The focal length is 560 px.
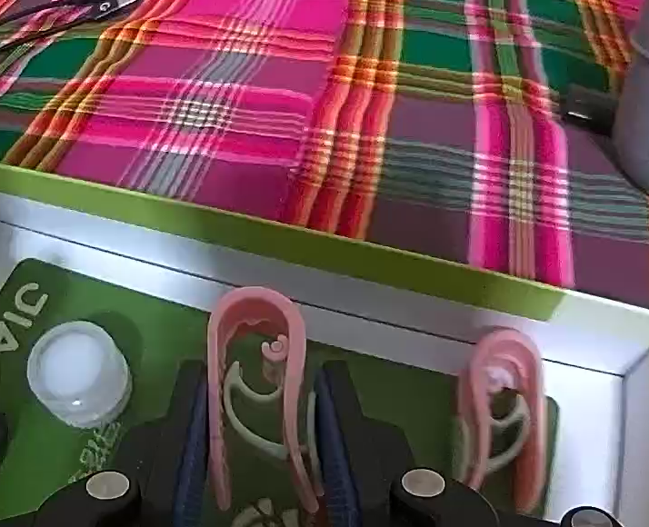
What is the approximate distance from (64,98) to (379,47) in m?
0.157

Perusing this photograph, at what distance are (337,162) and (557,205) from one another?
0.087 meters

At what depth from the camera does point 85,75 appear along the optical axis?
0.813ft

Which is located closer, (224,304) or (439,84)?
(224,304)

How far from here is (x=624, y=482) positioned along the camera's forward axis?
13.4 cm

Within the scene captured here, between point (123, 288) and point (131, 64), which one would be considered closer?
point (123, 288)

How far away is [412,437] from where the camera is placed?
0.147 meters

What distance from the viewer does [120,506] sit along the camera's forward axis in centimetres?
7.2

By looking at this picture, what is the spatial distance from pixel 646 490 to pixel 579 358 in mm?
47

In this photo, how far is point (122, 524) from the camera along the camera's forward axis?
72 mm

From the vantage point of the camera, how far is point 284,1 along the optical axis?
0.961ft

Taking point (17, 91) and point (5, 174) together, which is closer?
point (5, 174)

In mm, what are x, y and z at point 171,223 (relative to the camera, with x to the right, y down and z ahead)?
(-45, -12, 159)

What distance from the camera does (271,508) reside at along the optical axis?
13.5cm

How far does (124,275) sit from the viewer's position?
177 millimetres

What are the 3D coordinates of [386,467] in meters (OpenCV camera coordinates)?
(0.011, 0.033, 0.087)

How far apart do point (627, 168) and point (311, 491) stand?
6.81 inches
